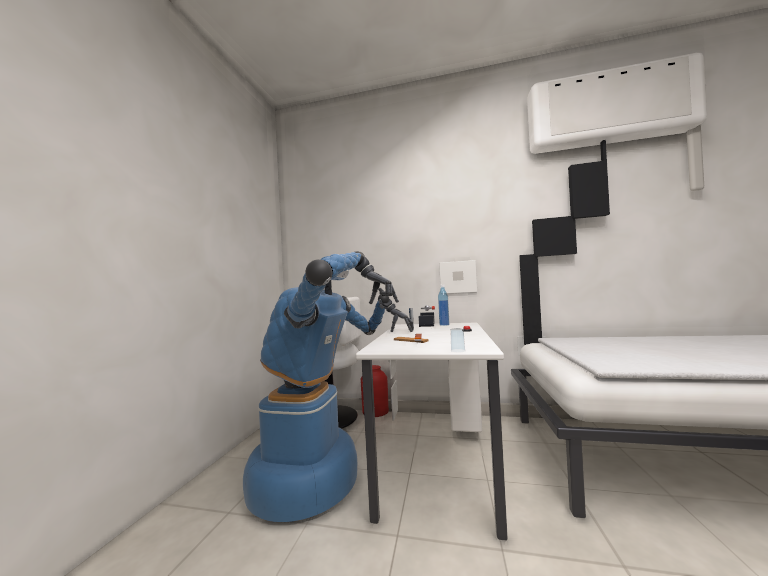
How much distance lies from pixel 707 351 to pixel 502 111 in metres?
1.974

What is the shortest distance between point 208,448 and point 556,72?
137.22 inches

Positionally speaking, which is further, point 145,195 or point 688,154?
point 688,154

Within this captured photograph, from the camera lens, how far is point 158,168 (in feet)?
4.930

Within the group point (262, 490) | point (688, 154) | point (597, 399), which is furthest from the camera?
point (688, 154)

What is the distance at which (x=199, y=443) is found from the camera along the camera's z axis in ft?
5.440

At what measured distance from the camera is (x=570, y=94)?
1.928 metres

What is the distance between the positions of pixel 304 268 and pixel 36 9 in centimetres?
181.9

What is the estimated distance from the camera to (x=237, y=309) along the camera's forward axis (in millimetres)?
2014

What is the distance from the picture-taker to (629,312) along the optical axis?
6.623ft

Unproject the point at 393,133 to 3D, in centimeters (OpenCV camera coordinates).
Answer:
(7.9, -128.6, 237.5)

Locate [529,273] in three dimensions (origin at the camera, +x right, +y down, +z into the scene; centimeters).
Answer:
(107.2, -10.7, 210.2)

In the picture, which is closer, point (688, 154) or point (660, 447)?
point (660, 447)

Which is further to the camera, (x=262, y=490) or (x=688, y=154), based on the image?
(x=688, y=154)

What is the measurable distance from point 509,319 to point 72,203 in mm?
2514

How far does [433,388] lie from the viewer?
7.593 feet

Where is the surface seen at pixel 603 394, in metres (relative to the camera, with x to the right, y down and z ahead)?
(0.914, 0.443, 1.188)

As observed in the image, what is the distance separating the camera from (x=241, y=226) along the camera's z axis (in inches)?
82.58

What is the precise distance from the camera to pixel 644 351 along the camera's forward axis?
59.11 inches

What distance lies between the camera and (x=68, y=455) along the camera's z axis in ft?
3.590

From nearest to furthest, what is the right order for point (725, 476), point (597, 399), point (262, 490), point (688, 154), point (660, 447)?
point (597, 399)
point (262, 490)
point (725, 476)
point (660, 447)
point (688, 154)

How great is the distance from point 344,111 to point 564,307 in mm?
2391

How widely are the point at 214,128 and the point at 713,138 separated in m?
3.331
